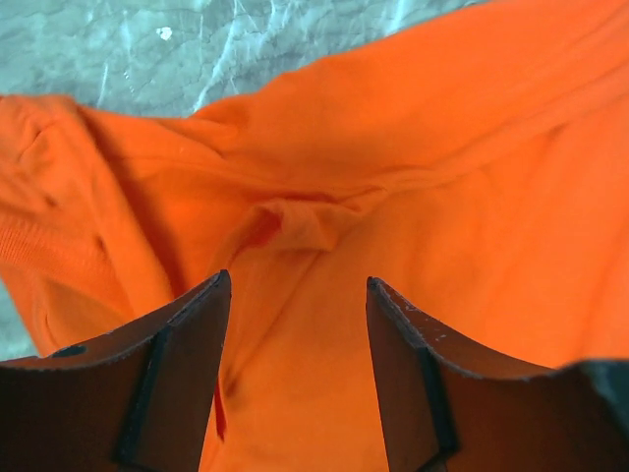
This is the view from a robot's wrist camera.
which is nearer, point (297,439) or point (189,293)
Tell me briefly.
Pretty sure it's point (189,293).

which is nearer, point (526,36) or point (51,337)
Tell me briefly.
Pretty sure it's point (51,337).

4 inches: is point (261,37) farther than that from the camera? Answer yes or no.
Yes

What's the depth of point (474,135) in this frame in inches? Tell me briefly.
It's roughly 9 inches from the lens.

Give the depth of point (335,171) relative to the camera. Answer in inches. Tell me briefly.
Around 9 inches.

